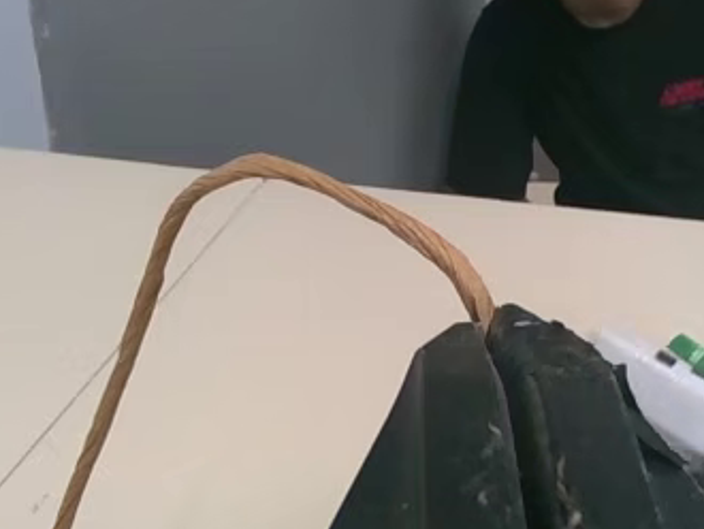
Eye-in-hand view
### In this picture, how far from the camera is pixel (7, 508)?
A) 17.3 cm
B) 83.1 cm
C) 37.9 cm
C

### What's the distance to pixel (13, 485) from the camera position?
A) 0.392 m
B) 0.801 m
A

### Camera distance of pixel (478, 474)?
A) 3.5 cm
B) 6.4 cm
B

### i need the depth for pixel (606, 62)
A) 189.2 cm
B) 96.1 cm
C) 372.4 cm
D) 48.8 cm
B

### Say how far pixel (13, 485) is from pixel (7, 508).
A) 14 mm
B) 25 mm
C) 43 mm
A

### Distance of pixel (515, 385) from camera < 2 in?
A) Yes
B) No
B

